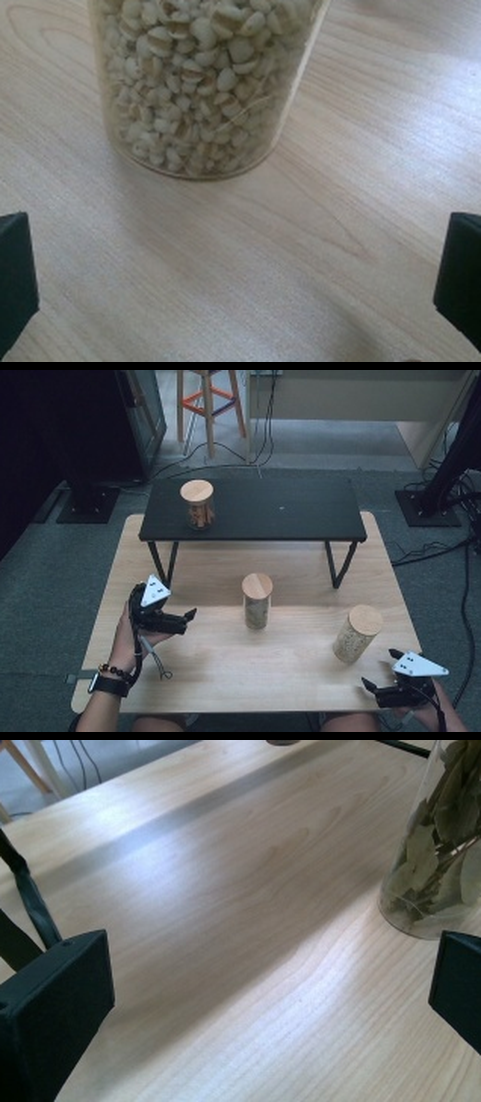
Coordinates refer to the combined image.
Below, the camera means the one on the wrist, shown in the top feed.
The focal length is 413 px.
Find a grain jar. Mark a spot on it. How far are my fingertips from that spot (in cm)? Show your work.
Where the fingertips would meet: at (232, 230), depth ≈ 11.2 cm
Grain jar: at (210, 69), depth ≈ 10.8 cm
Forward = object depth - fingertip depth = 10.8 - 11.2 = -0.4 cm
Right of the fingertips ≈ -0.6 cm
Down from the fingertips ≈ -4.3 cm
Straight-line distance = sqrt(forward^2 + right^2 + down^2) = sqrt((-0.4)^2 + (-0.6)^2 + (-4.3)^2) = 4.4 cm
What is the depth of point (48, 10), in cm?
19.5
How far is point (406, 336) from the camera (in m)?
0.122
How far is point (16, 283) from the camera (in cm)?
8.0
